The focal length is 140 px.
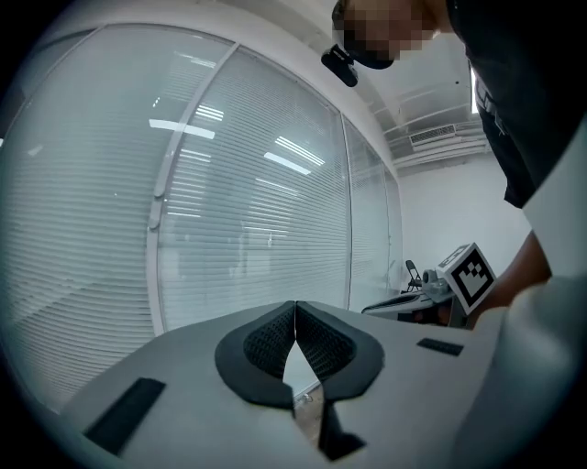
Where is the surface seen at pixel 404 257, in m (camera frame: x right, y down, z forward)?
(2.083, 0.434, 2.201)

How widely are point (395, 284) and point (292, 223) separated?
2194mm

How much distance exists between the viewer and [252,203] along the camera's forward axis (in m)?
0.516

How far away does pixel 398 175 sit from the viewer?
2.377 m

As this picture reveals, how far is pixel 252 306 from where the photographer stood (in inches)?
19.54

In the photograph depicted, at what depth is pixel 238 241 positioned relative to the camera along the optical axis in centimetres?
47.9

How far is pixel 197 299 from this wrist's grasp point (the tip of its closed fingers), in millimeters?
447

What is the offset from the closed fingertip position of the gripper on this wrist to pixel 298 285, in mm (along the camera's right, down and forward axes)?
(14, 188, 529)

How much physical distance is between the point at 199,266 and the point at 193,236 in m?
0.096

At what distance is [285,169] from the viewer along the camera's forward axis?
0.619m

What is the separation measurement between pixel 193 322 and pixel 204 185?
46.5 centimetres

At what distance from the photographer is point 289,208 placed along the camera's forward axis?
62.4 cm

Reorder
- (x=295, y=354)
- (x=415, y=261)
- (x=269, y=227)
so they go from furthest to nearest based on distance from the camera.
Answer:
(x=415, y=261) > (x=295, y=354) > (x=269, y=227)

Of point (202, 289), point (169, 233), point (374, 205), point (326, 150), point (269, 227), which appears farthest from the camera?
point (374, 205)

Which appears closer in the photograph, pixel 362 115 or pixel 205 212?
pixel 205 212

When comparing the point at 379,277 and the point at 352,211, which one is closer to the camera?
the point at 352,211

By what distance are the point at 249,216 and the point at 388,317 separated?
49.8 centimetres

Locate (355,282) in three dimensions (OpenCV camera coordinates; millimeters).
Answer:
(458, 356, 952)

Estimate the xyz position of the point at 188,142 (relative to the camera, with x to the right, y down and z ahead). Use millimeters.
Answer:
(-367, -324, 359)

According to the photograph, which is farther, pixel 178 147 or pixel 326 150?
pixel 326 150

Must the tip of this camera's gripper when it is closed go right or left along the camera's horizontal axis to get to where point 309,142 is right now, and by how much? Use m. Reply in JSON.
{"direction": "right", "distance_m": 0.085}

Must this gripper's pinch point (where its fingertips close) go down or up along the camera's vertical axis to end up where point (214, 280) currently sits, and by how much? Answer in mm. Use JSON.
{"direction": "down", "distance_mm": 101}

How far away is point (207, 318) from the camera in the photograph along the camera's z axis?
389 mm

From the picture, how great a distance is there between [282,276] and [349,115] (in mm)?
1668

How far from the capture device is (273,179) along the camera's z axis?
22.76 inches

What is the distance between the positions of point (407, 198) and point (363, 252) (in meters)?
2.243

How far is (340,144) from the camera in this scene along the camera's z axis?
94.1 centimetres
